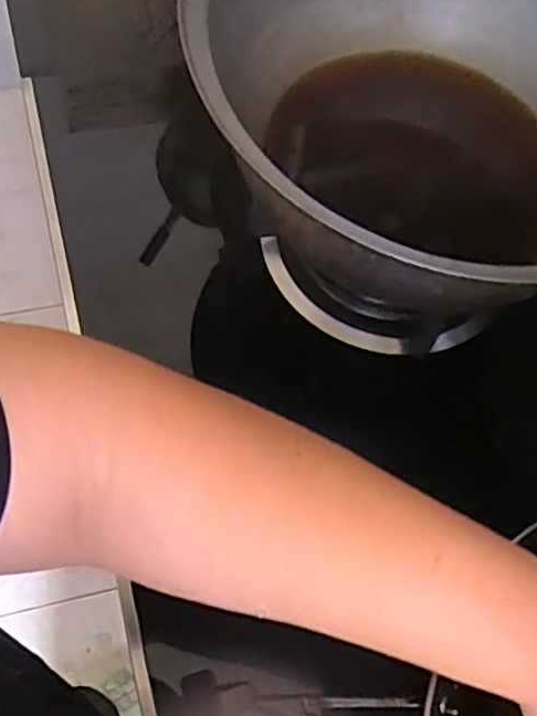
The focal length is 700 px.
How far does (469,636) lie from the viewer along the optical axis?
261 millimetres

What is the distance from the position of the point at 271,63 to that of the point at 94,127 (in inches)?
50.40

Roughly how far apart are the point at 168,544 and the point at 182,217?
1.618 metres

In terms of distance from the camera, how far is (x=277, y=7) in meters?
0.532

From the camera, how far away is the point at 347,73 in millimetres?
595

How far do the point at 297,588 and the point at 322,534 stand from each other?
0.024m

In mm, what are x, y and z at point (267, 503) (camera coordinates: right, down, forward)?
(0, 53, 245)

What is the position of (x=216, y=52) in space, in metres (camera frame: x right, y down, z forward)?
(-0.036, -0.209, 0.519)

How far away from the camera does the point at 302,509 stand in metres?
0.248

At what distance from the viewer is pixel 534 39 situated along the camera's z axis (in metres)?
0.588

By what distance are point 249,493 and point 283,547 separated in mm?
24

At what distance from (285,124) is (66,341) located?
0.406 meters

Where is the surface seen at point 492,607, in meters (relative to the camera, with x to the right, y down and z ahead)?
(0.088, 0.098, 0.261)

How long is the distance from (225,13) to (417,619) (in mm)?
416

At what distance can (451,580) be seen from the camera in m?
0.257

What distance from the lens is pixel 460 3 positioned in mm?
589

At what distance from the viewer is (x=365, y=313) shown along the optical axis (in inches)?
22.79

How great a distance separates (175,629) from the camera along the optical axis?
648 millimetres

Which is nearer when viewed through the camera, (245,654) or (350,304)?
(350,304)
